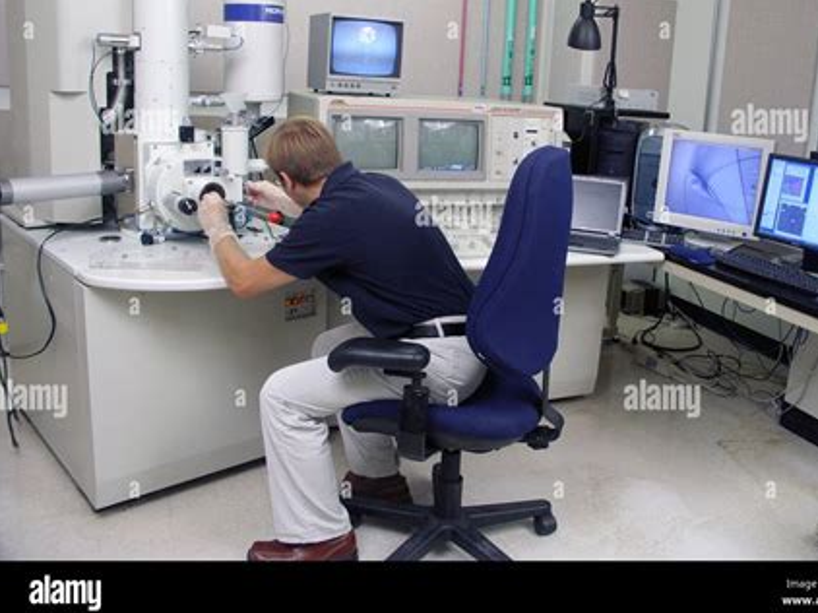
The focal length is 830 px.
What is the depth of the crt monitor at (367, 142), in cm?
264.6
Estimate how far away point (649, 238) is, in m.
2.887
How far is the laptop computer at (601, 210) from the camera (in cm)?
282.6
